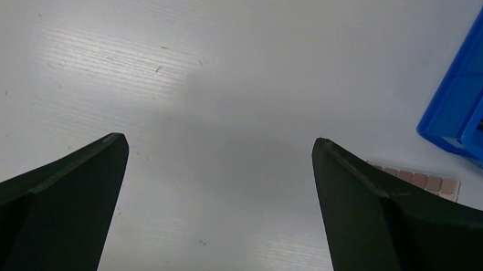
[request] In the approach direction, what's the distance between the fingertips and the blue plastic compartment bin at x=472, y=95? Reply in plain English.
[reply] The axial distance from the jaws to the blue plastic compartment bin at x=472, y=95 is 7.0 in.
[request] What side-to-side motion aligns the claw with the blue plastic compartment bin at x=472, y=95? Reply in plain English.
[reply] Relative to the jaws, the side-to-side position of the blue plastic compartment bin at x=472, y=95 is 10.7 in right.
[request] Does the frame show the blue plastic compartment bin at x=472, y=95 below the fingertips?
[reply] No.
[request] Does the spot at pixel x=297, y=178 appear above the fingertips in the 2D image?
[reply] No.
